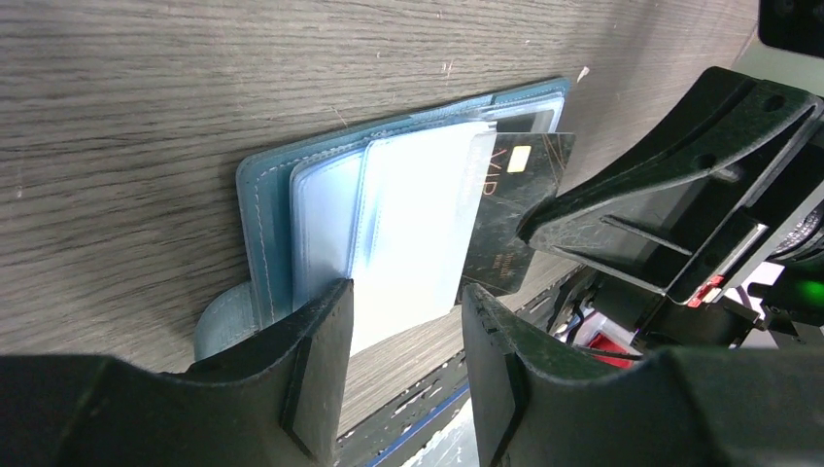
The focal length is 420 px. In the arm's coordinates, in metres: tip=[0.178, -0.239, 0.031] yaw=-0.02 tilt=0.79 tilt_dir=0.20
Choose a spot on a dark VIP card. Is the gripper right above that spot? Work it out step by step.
Dark VIP card: at (531, 155)
Going straight down, the gripper lands at: (386, 272)
Gap right in the image: about 0.079 m
Gap up in the image: about 0.020 m
Image right, in the arm's axes = (cos(yaw), sin(yaw)) = (cos(-0.02), sin(-0.02)) = (1.000, -0.020)
Image up, in the arm's axes = (-sin(yaw), cos(yaw)) = (0.020, 1.000)
Move = gap right * image right + gap up * image up = 0.079 * (1.000, -0.020) + 0.020 * (0.020, 1.000) = (0.079, 0.018) m
Target = tip + move = (0.178, -0.239) + (0.079, 0.018) = (0.257, -0.221) m
Length of the move = sqrt(0.079^2 + 0.018^2) = 0.081 m
Lined up (within 0.02 m)? 0.081 >= 0.02, so no
